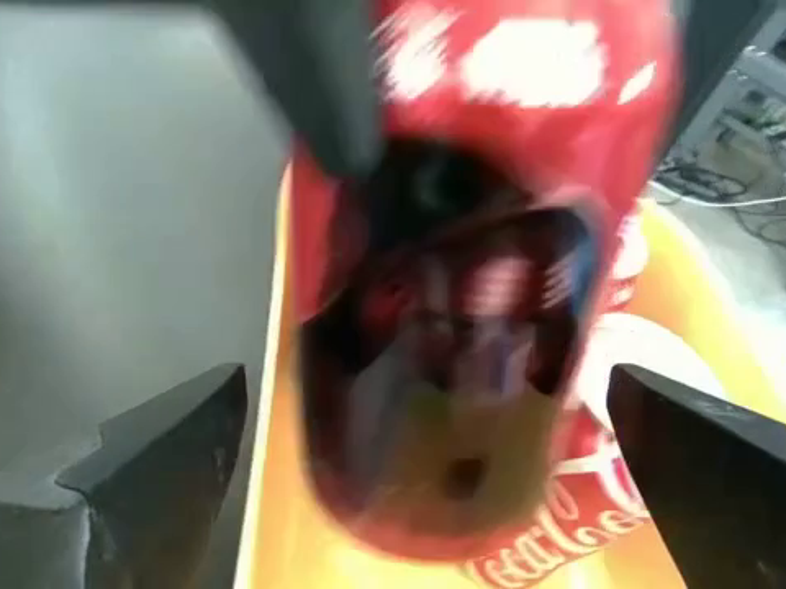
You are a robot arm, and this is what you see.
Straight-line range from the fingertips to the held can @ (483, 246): 1.5 in.
